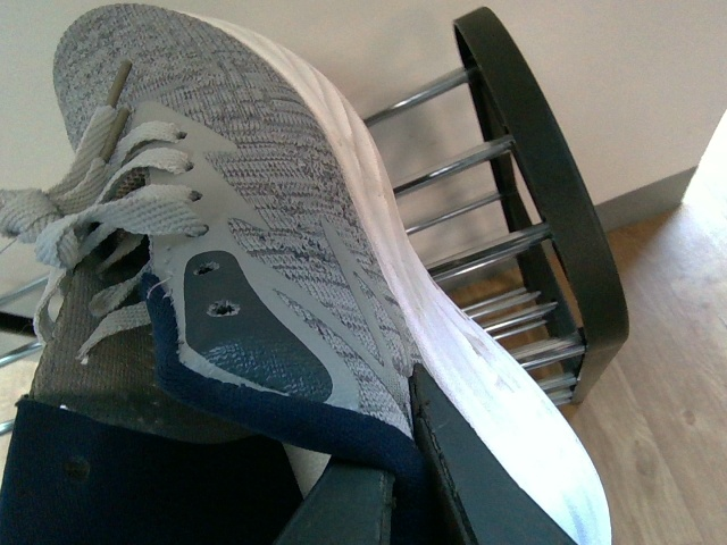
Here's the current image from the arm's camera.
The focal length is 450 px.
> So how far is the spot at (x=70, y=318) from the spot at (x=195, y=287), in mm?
My estimate is 51 mm.
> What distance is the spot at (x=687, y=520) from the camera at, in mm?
Around 551 mm.
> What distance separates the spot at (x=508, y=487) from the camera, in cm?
Approximately 6.4 cm.
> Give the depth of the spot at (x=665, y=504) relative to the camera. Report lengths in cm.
56.5 cm from the camera.
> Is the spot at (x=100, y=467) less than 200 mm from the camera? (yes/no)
yes
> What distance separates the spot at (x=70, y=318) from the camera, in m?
It's 0.111 m away.
